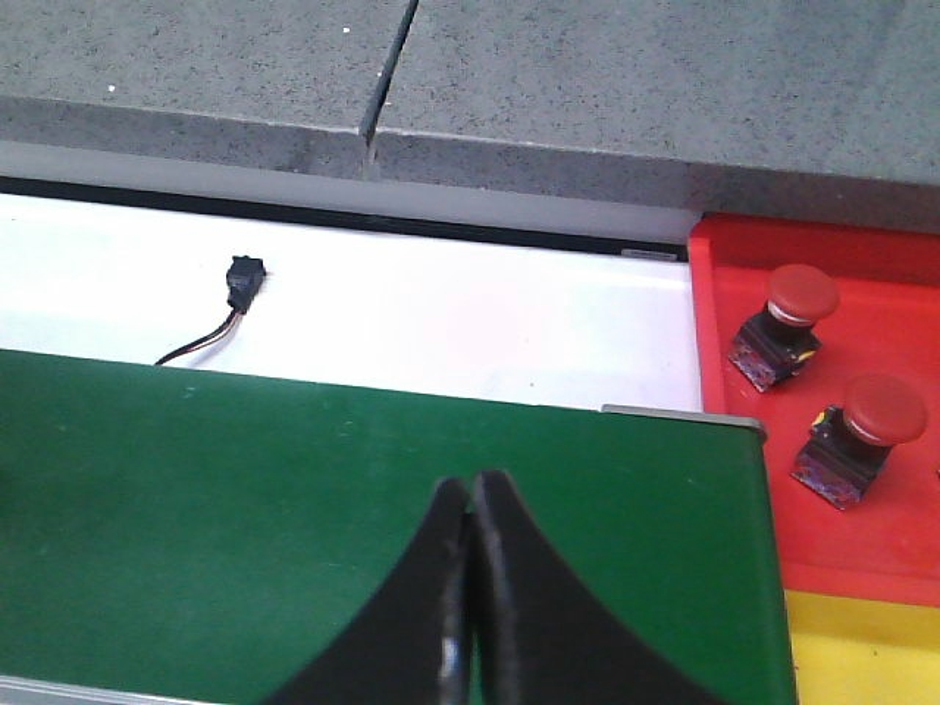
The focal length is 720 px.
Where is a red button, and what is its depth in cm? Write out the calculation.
Location: (886, 411)
Endpoints: (885, 375), (885, 445)
Span in pixels = 445 - 375 = 70 px
True span ≈ 3.6 cm
Depth = focal length × true span / span in pixels = 720 × 3.6 / 70 = 37.0 cm
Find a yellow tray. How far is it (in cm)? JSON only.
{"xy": [862, 652], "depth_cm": 35.2}
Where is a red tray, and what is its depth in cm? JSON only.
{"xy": [876, 550], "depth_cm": 38.3}
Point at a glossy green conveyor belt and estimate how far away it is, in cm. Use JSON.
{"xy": [200, 522], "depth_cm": 31.7}
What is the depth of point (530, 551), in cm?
8.7
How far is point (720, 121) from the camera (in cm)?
45.4
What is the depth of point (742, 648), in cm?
29.0
